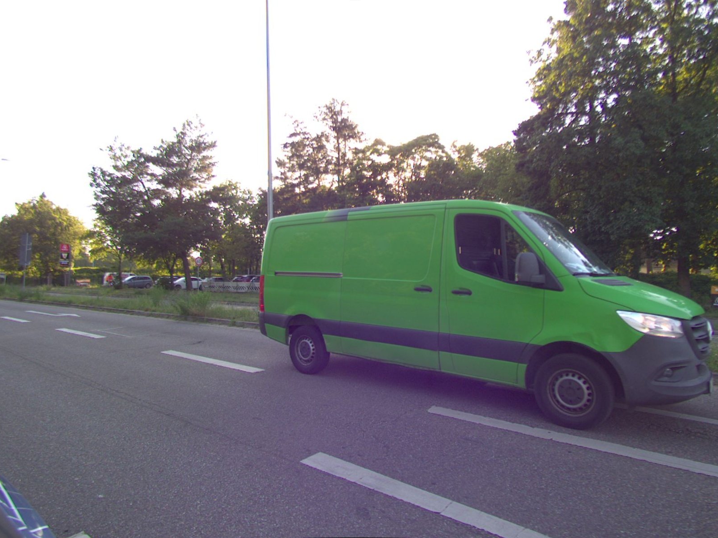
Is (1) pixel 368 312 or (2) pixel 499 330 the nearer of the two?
(2) pixel 499 330

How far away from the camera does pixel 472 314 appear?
15.8 ft

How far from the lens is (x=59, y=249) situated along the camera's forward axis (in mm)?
66537

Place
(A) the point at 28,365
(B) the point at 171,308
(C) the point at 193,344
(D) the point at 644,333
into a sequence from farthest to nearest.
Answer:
(B) the point at 171,308, (C) the point at 193,344, (A) the point at 28,365, (D) the point at 644,333

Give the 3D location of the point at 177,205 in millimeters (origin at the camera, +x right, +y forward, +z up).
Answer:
(-15334, 37807, 5266)

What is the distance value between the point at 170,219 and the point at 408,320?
34241 mm

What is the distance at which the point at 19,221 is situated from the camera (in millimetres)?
66607

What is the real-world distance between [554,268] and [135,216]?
37819 millimetres

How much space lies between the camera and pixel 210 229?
36.5 metres

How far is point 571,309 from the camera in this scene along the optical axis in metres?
4.22

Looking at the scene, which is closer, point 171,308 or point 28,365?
point 28,365

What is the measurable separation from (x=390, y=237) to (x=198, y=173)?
123 feet

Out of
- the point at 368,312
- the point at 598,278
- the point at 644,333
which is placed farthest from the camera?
the point at 368,312

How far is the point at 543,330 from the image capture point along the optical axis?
4.31m

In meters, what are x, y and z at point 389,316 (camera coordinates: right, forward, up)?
(0.38, 5.51, -0.57)

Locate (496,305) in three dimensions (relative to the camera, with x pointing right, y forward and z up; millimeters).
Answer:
(1432, 4649, -362)

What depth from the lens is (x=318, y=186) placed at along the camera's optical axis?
5425 centimetres

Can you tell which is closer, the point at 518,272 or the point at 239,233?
the point at 518,272

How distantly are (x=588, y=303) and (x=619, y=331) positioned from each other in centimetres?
35

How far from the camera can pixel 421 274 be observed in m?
5.23

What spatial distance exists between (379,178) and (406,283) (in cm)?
4170

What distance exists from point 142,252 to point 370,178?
22138mm

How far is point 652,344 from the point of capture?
4099 mm
